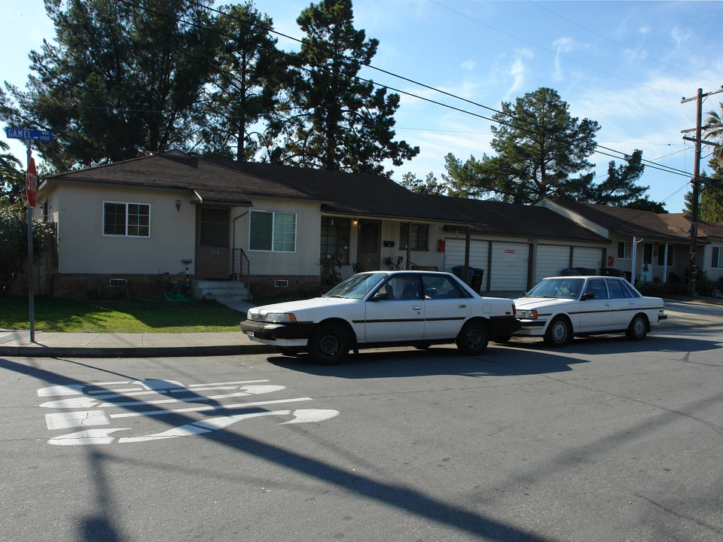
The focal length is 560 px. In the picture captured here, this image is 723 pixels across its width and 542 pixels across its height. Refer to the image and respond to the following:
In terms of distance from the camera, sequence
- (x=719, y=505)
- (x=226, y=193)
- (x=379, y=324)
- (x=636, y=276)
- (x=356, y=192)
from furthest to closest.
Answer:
(x=636, y=276)
(x=356, y=192)
(x=226, y=193)
(x=379, y=324)
(x=719, y=505)

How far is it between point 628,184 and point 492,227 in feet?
97.1

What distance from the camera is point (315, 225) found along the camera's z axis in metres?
19.3

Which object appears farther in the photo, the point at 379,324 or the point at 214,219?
the point at 214,219

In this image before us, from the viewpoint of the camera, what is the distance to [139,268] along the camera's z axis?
16978 mm

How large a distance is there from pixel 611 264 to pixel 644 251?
316 cm

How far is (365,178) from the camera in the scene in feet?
81.8

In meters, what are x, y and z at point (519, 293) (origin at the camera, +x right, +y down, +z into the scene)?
(6.87, 1.00, 24.29)

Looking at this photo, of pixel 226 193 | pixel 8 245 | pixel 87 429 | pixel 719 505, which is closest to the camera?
pixel 719 505

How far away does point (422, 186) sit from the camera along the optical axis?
5057cm

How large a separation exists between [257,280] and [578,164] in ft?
117

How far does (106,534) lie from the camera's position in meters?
3.46

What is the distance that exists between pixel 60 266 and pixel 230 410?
12.1 m

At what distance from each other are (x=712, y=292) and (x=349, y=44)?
26.0 m

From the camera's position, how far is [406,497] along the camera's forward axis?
13.4 ft

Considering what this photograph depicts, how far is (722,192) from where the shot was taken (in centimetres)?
6141

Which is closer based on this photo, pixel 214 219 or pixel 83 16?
pixel 214 219

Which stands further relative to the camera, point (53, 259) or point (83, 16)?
point (83, 16)

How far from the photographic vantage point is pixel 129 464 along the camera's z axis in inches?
181

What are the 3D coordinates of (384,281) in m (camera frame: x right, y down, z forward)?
(0.40, 0.18, 9.80)

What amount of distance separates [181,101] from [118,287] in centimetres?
1774

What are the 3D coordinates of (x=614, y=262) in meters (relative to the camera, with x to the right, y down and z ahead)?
(13.46, -0.46, 29.44)

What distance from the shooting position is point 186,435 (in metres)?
5.39
